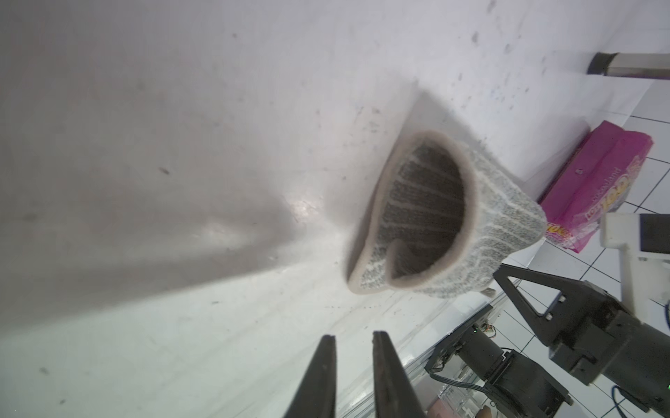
<question>Please report the distance between the lens and point (518, 20). Report lengths in centimeters. Number only.</question>
<answer>11.1</answer>
<question>Out of point (196, 151) and point (220, 283), which is closer in?</question>
<answer>point (196, 151)</answer>
<question>is the camera less than 7.8 centimeters away from point (285, 404)
(yes/no)</question>
<answer>No.</answer>
<question>I'd like the distance from the camera to point (620, 63). Report lengths in centimeters. Number only.</question>
<answer>18.5</answer>
<question>I want the one farther from the camera, point (251, 348) or point (553, 321).</question>
<answer>point (553, 321)</answer>
<question>Find the distance between point (220, 283) and point (518, 20). Report lengths in centimeters. Number only.</question>
<answer>17.3</answer>
